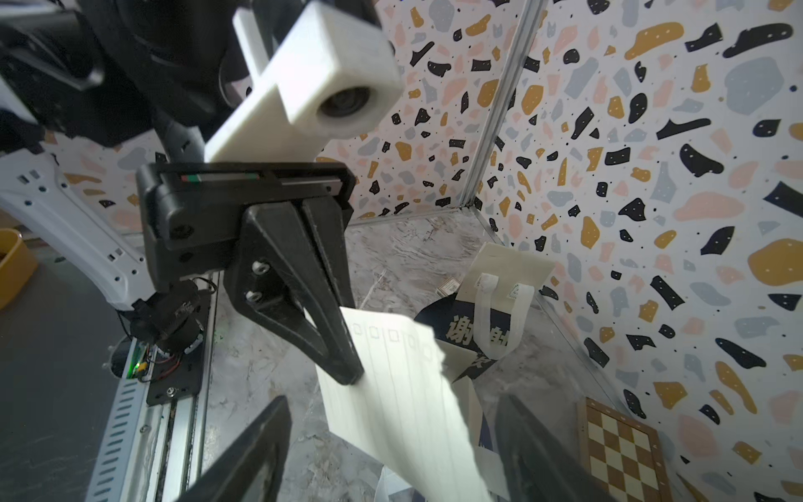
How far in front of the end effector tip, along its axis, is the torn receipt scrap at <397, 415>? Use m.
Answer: 0.012 metres
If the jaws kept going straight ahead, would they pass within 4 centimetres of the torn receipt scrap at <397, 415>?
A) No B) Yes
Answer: B
